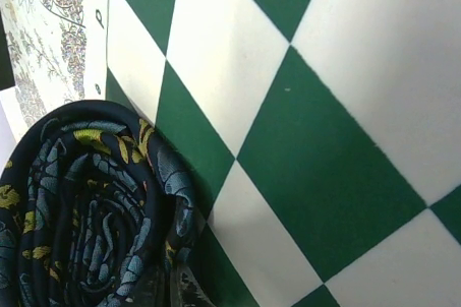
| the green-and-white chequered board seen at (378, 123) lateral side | right |
